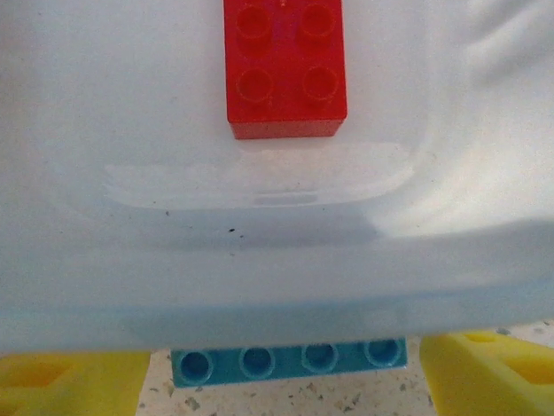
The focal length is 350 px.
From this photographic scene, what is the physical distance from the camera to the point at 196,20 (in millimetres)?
112

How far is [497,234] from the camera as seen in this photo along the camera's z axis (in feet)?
0.367

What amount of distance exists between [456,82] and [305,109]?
0.057m

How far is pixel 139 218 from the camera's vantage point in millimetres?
113

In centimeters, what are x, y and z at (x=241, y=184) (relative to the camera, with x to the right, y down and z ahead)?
(-1.1, -0.7, 11.3)

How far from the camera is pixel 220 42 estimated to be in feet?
0.367

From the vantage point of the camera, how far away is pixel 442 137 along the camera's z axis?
11.3 centimetres

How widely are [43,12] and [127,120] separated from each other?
1.76 inches

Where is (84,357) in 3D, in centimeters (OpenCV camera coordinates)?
(-3.9, 3.0, 7.0)

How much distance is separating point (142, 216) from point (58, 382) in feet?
0.195

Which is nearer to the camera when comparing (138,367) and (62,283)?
(138,367)

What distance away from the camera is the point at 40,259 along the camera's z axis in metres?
0.113

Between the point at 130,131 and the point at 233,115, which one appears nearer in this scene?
the point at 233,115

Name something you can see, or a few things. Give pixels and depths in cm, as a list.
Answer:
- light blue lego (288, 361): 8.9 cm
- red lego (285, 66): 9.2 cm
- white tub (172, 216): 11.3 cm

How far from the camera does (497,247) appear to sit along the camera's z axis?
111mm

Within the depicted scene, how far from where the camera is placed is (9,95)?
116 millimetres
